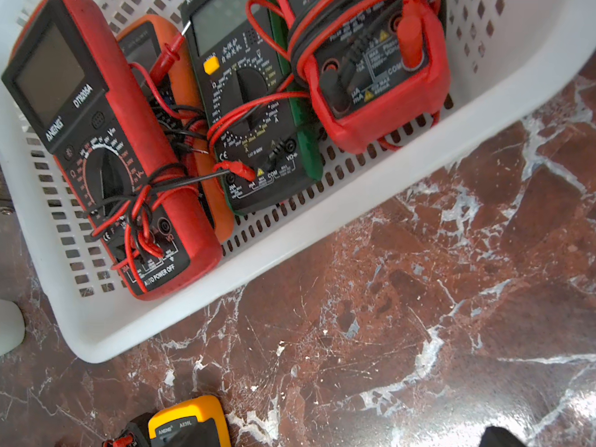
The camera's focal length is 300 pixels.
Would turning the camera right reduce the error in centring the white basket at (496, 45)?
Yes
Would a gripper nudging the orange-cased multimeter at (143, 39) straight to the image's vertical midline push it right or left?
Right
